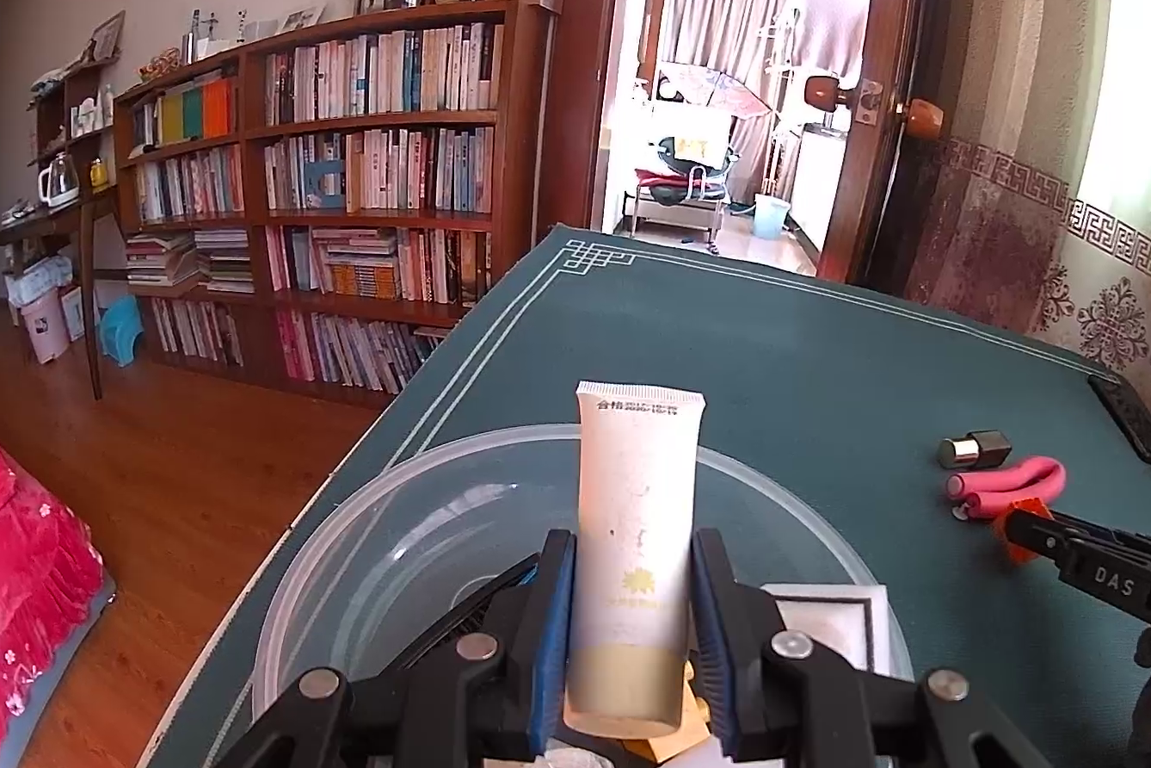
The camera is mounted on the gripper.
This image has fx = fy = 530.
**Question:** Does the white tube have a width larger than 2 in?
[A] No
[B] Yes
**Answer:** A

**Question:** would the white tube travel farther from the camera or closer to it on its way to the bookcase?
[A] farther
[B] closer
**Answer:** A

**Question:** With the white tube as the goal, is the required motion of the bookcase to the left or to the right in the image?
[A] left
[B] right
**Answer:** B

